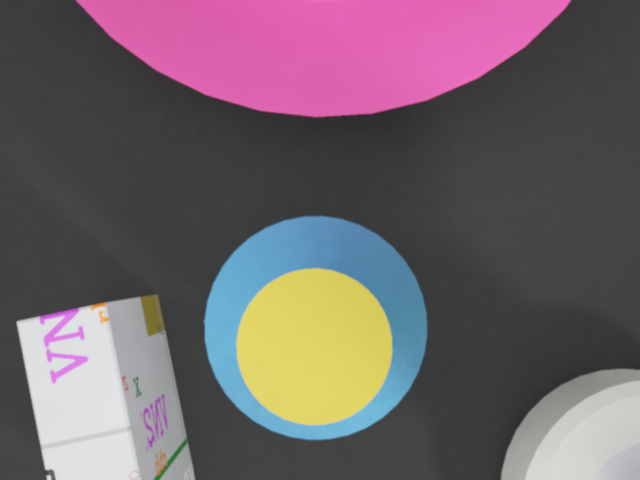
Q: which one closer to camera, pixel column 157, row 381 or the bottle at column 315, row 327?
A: the bottle at column 315, row 327
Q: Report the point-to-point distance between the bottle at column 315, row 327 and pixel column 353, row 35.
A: 170 mm
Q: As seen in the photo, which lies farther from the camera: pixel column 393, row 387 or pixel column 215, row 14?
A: pixel column 215, row 14
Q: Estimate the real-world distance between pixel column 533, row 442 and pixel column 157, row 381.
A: 136 mm
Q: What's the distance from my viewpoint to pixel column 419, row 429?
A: 280 mm
